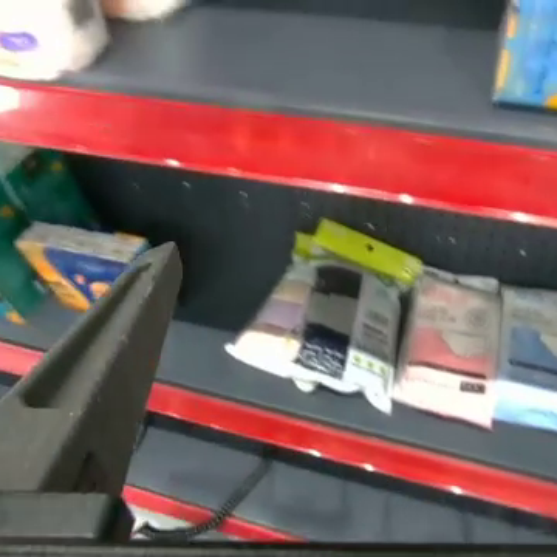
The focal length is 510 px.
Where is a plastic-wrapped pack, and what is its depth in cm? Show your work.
Pixel: (449, 353)
Edge pixels: (406, 337), (498, 354)
Size in the image = √((498 - 406)² + (354 - 337)²) = 94 px
Actual size ≈ 13.1 cm
Depth = focal length × actual size / size in the image = 510 × 13.1 / 94 = 71.1 cm
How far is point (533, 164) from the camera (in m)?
0.285
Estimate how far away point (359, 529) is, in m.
0.865
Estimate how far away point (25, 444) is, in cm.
6.9
